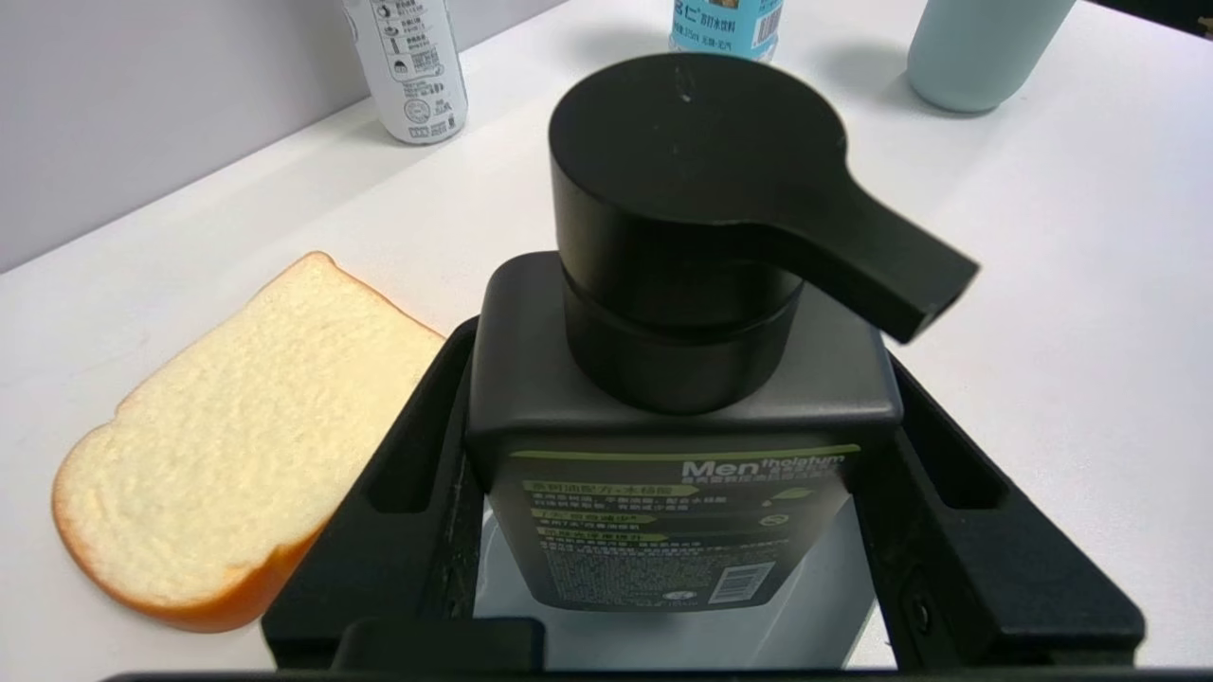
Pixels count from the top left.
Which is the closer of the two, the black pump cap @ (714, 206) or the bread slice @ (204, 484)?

black pump cap

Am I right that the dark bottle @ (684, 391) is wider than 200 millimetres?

nope

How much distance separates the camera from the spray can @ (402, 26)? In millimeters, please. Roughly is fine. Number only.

286

